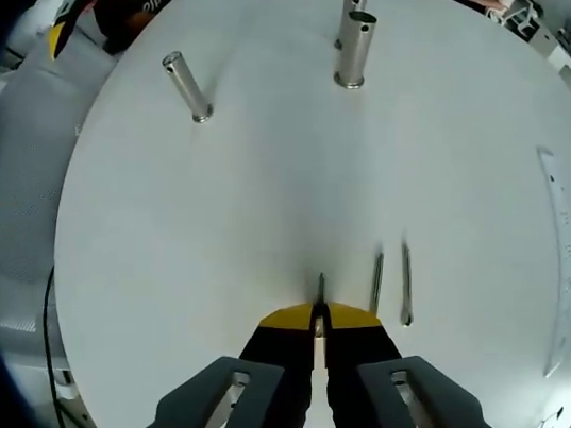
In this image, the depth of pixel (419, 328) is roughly 4.4 inches.
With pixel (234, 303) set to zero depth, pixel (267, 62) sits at 1.8 inches.
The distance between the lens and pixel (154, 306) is 5.1 inches.
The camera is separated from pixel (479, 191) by 5.1 inches.
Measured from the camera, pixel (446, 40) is 6.9 inches away.
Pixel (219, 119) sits 6.2 inches from the camera.
